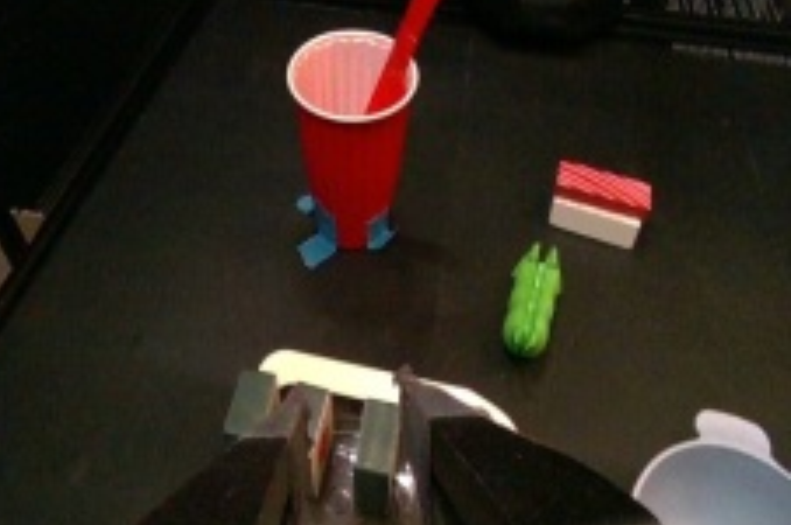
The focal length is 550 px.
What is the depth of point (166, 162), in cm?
54.5
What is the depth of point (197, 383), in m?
0.416
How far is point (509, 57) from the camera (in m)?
0.611
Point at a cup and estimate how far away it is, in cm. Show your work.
Position in the image: (351, 127)
Endpoints: (302, 150), (402, 134)
Span in the image = sqrt((402 - 302)**2 + (150 - 134)**2) = 101 px
Actual span ~ 7.8 cm
Depth = focal length * actual span / span in the image = 550 * 7.8 / 101 = 42.5 cm
